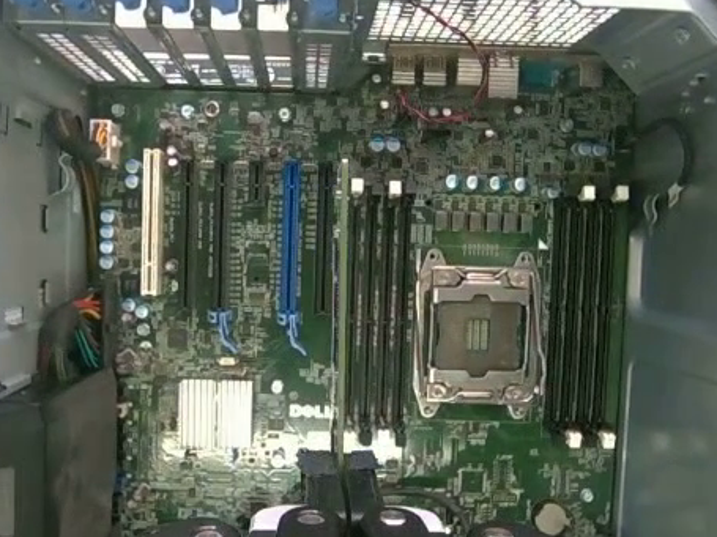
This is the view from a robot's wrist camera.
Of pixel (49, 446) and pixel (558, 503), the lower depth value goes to pixel (49, 446).
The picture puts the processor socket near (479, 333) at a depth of 38.4 cm.
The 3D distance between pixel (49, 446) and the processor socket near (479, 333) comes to 24.5 cm.
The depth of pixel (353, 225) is 37.6 cm.
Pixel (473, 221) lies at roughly 37.7 cm from the camera.
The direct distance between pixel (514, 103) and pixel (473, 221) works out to 7.6 cm.
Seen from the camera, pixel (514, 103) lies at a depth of 38.3 cm.
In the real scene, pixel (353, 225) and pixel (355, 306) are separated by 4.9 cm, point to point.
